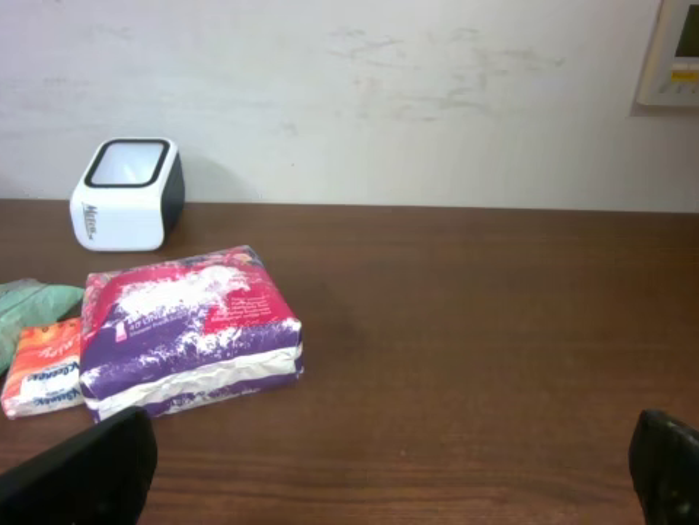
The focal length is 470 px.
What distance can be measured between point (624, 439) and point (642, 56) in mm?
434

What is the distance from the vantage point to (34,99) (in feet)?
1.906

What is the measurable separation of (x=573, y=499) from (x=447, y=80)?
441mm

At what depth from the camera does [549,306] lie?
1.368ft

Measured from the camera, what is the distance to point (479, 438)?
11.60 inches

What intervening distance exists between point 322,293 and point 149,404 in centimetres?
18.0

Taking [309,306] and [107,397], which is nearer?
[107,397]

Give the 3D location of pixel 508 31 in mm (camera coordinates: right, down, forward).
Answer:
(175, -253, 502)

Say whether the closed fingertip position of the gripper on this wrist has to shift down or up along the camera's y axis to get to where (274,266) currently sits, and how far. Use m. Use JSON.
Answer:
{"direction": "up", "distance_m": 0.031}

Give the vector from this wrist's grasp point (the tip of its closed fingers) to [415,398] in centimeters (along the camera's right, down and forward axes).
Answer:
(3.9, 6.0, 23.1)

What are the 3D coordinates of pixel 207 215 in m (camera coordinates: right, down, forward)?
(-0.173, -0.058, 0.597)

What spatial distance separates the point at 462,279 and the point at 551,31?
0.962 ft

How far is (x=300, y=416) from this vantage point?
31.6cm

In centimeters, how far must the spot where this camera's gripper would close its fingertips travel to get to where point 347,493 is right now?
19.6

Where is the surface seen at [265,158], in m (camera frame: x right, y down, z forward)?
(-0.103, -0.130, 0.598)

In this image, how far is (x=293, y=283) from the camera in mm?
457

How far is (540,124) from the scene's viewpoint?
0.550 m

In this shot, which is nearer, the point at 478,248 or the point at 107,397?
the point at 107,397

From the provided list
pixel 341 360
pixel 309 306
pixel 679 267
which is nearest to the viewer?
pixel 341 360

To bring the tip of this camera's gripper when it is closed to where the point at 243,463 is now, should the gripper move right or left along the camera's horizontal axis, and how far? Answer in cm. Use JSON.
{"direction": "left", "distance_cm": 6.9}

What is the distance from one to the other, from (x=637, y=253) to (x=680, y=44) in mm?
232

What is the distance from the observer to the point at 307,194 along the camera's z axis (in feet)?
2.032

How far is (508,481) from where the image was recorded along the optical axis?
10.53 inches

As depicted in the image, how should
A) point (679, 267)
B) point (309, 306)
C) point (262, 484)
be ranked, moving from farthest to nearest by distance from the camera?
point (679, 267) → point (309, 306) → point (262, 484)

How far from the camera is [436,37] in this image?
1.679 ft

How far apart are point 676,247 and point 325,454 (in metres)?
0.473

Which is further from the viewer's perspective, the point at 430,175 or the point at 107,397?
the point at 430,175
